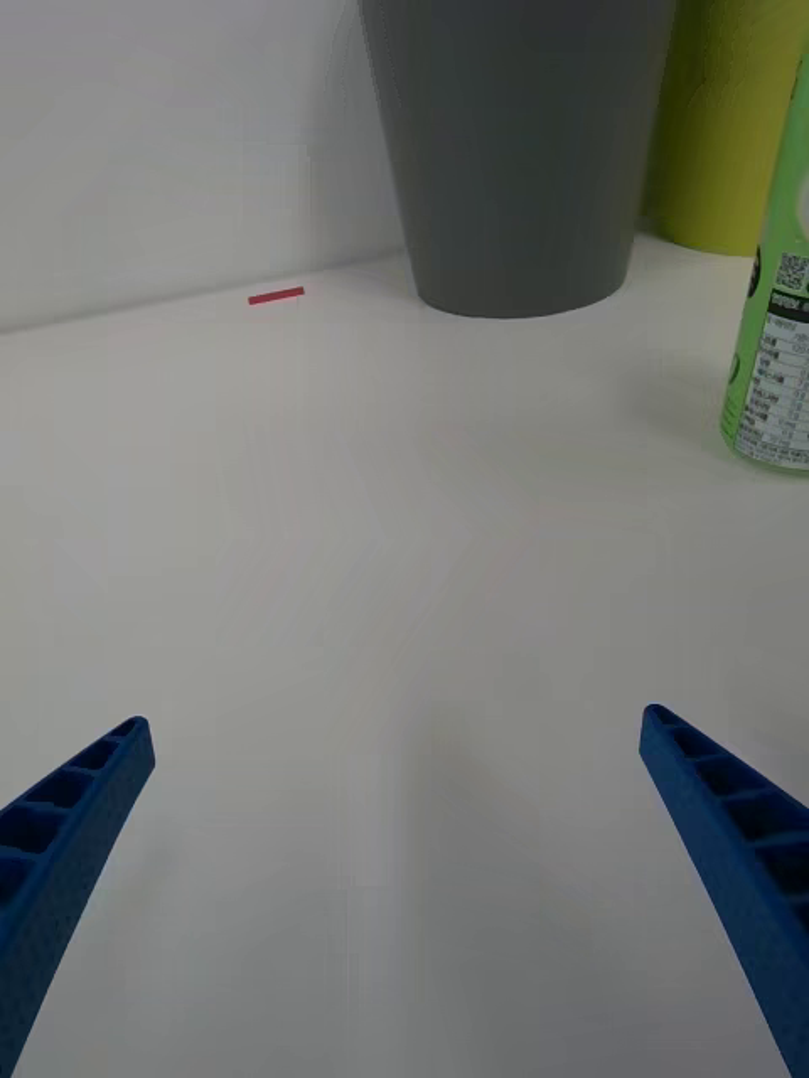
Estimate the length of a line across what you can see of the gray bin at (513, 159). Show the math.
True span ≈ 16.0 cm
Opposite edges: (391, 159), (646, 159)
Span in pixels = 646 − 391 = 255 px
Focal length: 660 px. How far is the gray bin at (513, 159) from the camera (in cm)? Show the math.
Depth = focal length × true span / span in pixels = 660 × 16.0 / 255 = 41.4 cm
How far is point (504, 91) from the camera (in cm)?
35.5
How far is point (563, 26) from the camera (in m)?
0.33
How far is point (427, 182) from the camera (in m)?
0.41
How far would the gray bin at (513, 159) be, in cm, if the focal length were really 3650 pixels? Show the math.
Depth = focal length × true span / span in pixels = 3650 × 16.0 / 255 = 229.0 cm
